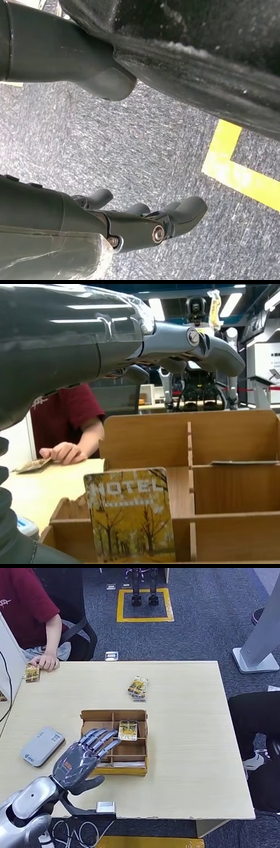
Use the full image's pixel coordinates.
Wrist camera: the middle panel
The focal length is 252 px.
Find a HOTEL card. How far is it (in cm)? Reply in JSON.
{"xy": [128, 514], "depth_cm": 16.5}
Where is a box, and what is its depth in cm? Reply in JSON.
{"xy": [254, 436], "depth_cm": 27.4}
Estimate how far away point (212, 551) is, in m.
0.167
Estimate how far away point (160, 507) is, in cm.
16.3
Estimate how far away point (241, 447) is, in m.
0.277
